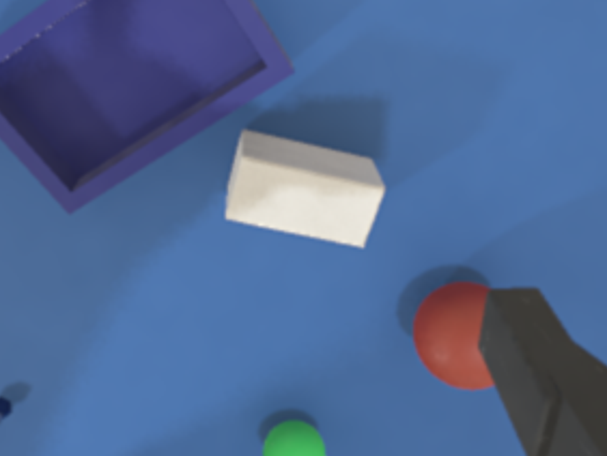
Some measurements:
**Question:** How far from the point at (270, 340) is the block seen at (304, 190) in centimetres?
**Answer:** 9.4

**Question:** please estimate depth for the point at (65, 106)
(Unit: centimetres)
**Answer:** 20.7

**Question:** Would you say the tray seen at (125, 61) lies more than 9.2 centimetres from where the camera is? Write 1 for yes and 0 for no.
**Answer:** 1

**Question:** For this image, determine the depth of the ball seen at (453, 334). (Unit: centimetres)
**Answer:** 23.1

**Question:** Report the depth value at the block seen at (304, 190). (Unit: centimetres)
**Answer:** 20.4

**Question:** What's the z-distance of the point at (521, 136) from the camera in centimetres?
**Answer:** 23.2

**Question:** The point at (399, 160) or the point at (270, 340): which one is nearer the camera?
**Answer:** point at (399, 160)

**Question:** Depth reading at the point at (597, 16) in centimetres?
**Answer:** 21.1

